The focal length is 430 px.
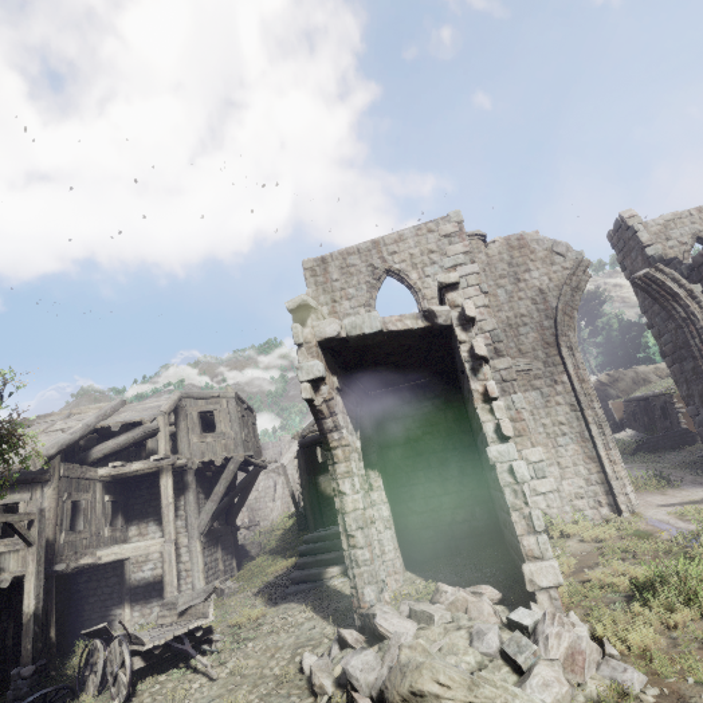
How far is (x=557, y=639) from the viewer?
5.58 meters

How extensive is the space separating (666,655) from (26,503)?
1515 cm

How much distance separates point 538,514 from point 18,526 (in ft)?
39.3

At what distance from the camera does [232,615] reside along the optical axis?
12807 millimetres

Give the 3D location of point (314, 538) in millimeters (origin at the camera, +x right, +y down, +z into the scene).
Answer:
(-1359, 6794, 15482)

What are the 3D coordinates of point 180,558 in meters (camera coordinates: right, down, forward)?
(-6.53, 7.90, 16.03)

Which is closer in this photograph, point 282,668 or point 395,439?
point 282,668

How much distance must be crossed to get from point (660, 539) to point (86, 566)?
51.8 feet

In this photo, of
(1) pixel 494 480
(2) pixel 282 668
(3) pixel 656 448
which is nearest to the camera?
(2) pixel 282 668

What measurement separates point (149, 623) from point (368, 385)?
11.7m

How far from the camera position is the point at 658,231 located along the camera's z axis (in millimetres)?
19687

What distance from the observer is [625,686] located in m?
5.13

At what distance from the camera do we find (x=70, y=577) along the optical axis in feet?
51.5

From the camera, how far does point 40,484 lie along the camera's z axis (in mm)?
12483

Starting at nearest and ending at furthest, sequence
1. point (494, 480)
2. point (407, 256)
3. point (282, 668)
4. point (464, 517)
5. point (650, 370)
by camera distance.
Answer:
point (282, 668) < point (494, 480) < point (464, 517) < point (407, 256) < point (650, 370)

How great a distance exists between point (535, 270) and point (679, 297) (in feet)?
13.4

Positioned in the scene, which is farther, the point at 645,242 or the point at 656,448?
the point at 656,448

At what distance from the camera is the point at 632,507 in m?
12.0

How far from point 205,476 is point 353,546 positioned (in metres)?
12.5

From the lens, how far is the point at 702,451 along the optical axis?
19.9 m

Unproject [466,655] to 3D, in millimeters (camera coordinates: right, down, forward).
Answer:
(1534, 4092, 5820)

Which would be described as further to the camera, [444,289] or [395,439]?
[395,439]

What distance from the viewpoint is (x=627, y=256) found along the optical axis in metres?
19.3
